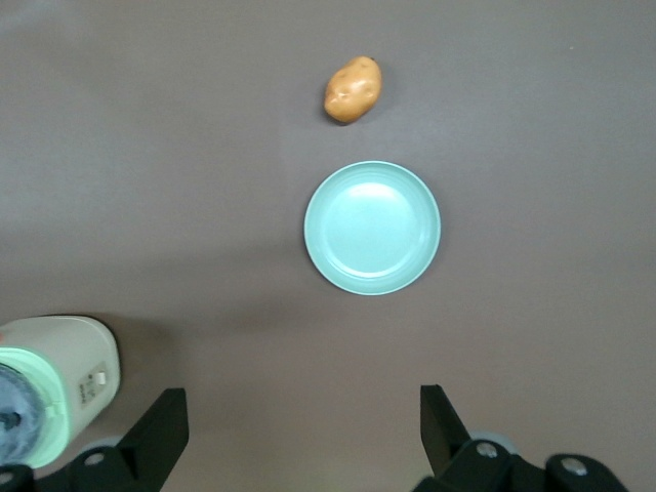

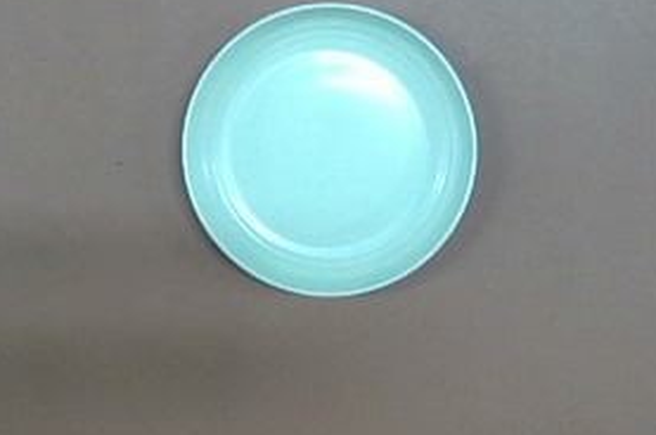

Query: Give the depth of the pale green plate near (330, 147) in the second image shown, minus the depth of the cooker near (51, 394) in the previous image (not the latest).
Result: 15.3cm
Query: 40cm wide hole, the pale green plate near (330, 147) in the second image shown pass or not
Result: Yes
